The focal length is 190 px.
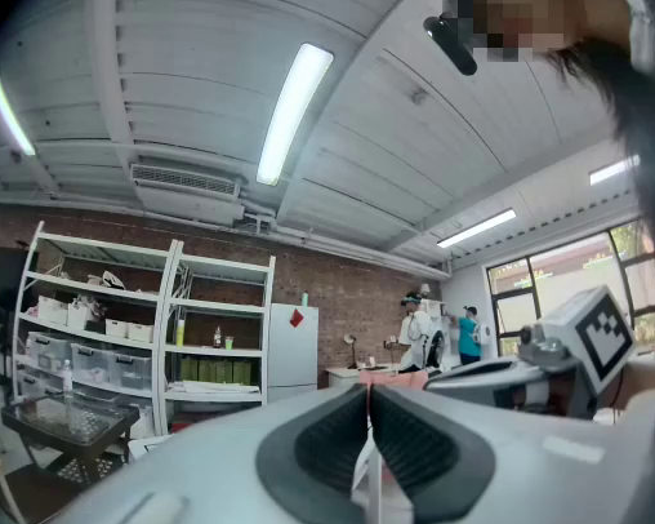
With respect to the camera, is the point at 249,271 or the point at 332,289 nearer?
the point at 249,271

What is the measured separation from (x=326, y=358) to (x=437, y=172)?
2.808 metres

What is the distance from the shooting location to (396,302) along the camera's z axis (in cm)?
345.7

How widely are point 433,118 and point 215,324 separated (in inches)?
122.90

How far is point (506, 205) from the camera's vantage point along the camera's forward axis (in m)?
2.126

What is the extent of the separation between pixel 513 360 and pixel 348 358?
9.613 feet

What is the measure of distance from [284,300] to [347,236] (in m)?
1.526

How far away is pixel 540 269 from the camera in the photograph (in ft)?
7.975

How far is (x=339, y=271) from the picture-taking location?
10.468ft

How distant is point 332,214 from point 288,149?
144.3cm

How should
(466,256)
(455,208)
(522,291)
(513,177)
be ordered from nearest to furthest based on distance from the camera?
(513,177) → (455,208) → (522,291) → (466,256)

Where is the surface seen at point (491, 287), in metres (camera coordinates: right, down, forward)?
(3.588, 0.468, 3.324)

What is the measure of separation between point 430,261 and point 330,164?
3.279 metres

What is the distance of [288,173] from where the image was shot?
7.212 ft

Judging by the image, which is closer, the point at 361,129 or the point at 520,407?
the point at 520,407

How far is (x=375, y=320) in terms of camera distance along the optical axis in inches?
123.78

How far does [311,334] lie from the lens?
203.3 cm

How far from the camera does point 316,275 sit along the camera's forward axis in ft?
9.841

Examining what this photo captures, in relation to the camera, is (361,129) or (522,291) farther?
(522,291)

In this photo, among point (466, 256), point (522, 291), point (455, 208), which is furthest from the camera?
point (466, 256)

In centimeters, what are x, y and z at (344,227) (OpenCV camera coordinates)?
(27.2, -55.4, 313.3)

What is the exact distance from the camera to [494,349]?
112.90 inches

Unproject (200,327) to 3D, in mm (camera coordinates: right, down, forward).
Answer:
(-1546, 727, 2115)
